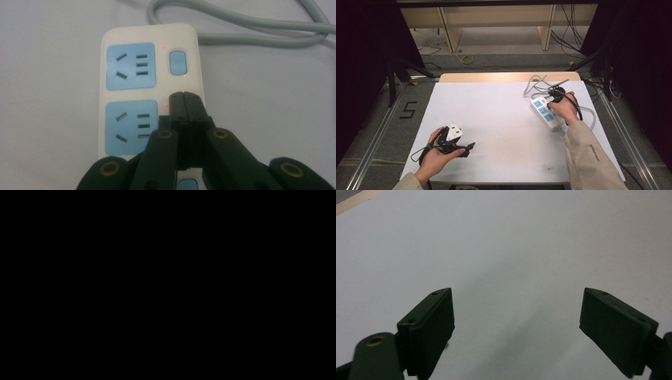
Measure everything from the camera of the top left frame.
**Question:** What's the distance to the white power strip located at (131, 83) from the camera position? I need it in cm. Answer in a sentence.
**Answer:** The camera sees the white power strip located at (131, 83) at a depth of 11.6 centimeters.

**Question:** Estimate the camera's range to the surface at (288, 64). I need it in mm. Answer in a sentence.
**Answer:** Looking through the camera, the surface at (288, 64) is about 148 millimeters away.

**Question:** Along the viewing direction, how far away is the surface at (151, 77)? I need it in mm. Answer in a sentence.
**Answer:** The camera sees the surface at (151, 77) at a depth of 117 millimeters.

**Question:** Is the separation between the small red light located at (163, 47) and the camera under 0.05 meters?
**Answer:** no

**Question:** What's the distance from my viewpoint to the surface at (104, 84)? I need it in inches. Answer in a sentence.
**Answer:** The surface at (104, 84) lies at roughly 4.6 inches from the camera.

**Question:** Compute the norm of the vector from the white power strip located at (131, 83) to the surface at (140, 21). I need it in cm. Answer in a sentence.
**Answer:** The 3D distance between the white power strip located at (131, 83) and the surface at (140, 21) comes to 7.5 centimeters.

